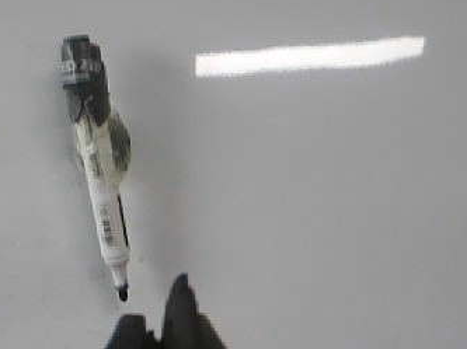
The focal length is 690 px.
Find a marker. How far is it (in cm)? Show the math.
Location: (101, 133)
Edges: (76, 36), (129, 253)
Apparent size = √((129 − 76)² + (253 − 36)²) = 223 px
Physical size ≈ 11.2 cm
Distance = focal length × physical size / apparent size = 690 × 11.2 / 223 = 34.7 cm
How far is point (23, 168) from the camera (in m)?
0.357
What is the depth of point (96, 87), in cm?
32.5
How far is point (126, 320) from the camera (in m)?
0.123
